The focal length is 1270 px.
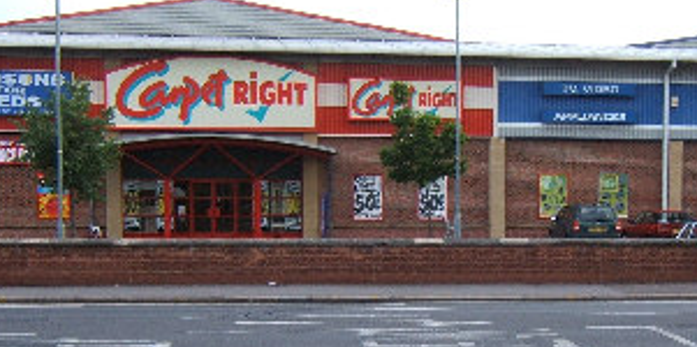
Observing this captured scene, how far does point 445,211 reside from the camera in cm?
4076

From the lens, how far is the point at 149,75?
40.0m

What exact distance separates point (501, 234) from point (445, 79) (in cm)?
534

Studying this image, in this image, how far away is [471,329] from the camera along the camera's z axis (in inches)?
759

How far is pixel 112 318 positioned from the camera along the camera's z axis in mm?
21129

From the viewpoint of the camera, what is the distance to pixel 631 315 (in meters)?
21.2

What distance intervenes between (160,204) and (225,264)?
1537 centimetres

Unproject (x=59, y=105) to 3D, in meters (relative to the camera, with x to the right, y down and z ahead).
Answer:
(-6.90, -1.65, 31.09)

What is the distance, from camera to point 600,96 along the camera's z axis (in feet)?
136

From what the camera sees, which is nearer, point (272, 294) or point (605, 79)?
point (272, 294)

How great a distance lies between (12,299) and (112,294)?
1773 millimetres

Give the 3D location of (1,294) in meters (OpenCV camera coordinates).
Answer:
(-6.38, 2.23, 24.24)

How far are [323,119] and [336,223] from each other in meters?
3.37

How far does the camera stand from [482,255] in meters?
26.6

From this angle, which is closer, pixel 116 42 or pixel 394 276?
pixel 394 276

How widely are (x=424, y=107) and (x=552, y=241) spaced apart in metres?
14.6

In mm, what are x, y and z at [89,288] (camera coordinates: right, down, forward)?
(-5100, 2252, 25813)

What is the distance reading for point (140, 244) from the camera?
2595 cm

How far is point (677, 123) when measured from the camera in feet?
138

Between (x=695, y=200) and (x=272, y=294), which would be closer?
(x=272, y=294)

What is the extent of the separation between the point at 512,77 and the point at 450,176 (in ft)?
13.7
